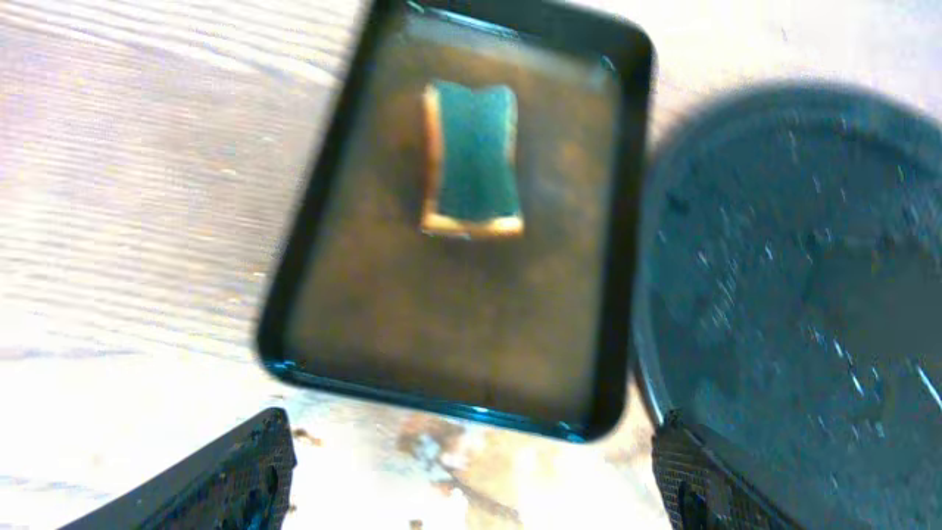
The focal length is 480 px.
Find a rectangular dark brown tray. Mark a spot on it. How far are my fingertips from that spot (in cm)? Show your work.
Where the fingertips would meet: pixel (470, 435), depth ≈ 9.5 cm
Rectangular dark brown tray: pixel (440, 324), depth ≈ 27.2 cm
Ahead = object depth − fingertip depth = 27.2 − 9.5 = 17.7 cm
Right of the fingertips ≈ -1.9 cm
Down from the fingertips ≈ -0.1 cm
Distance = √(ahead² + right² + down²) = √(17.7² + (-1.9)² + (-0.1)²) = 17.8 cm
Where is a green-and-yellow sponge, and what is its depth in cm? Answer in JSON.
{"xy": [474, 175], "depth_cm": 27.2}
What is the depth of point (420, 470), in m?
0.252
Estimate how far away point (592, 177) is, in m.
0.317
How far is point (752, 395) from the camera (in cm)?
29.2
